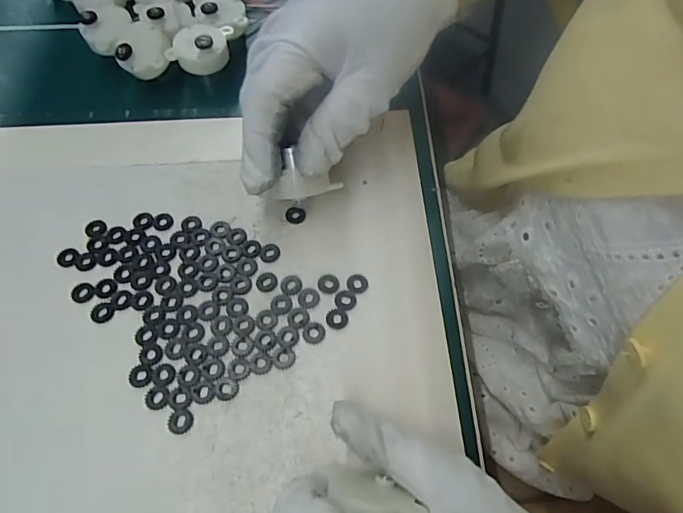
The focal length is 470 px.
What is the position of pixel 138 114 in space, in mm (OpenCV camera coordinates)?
(-127, -89, 297)

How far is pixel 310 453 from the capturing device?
0.197 meters

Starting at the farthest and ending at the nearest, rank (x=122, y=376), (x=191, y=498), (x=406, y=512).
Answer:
(x=122, y=376) → (x=191, y=498) → (x=406, y=512)

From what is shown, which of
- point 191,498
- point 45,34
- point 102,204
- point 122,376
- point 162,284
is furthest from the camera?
point 45,34

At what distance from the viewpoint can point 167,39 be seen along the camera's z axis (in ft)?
0.956

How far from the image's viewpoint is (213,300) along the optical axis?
0.767ft

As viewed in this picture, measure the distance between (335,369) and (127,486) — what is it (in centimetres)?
9.8

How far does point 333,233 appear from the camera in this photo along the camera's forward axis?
253 millimetres

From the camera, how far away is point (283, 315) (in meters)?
0.228

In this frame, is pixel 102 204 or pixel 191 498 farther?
pixel 102 204

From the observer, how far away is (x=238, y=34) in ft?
1.014

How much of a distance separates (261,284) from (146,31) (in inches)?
7.06

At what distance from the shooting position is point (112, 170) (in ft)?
0.905

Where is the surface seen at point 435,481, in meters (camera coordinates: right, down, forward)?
(0.034, 0.082, 0.168)

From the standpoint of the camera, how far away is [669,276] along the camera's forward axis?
6.96 inches

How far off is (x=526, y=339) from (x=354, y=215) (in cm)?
14.9

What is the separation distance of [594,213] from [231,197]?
18.4cm

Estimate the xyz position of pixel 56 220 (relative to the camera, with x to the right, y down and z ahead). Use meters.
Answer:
(-0.162, -0.021, 0.271)

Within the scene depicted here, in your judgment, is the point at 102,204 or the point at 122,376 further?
the point at 102,204

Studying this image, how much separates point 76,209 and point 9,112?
9.3 centimetres

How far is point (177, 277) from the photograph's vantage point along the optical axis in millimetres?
240

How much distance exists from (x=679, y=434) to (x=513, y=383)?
0.448 feet

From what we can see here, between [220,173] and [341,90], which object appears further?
[220,173]
